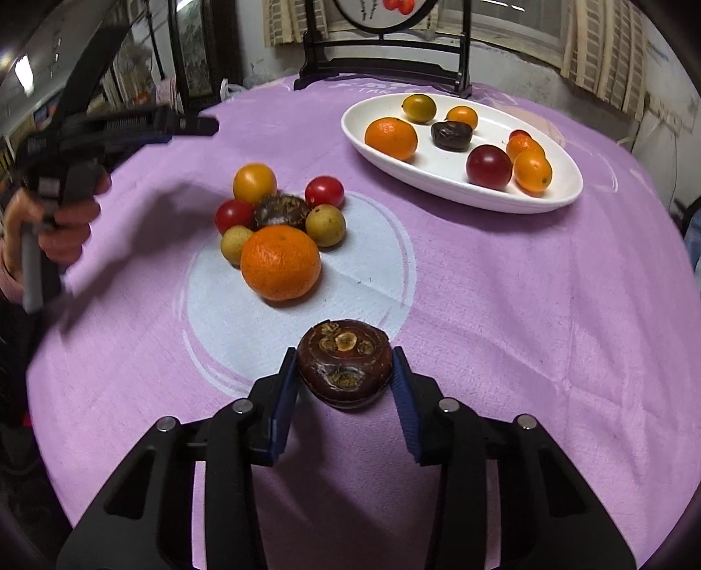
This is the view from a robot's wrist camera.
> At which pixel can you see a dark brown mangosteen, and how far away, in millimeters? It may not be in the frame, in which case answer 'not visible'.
[344, 364], 105 millimetres
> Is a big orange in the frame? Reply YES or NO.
YES
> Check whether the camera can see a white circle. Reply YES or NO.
YES
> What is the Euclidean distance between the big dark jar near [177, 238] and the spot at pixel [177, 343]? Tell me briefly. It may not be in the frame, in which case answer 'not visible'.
not visible
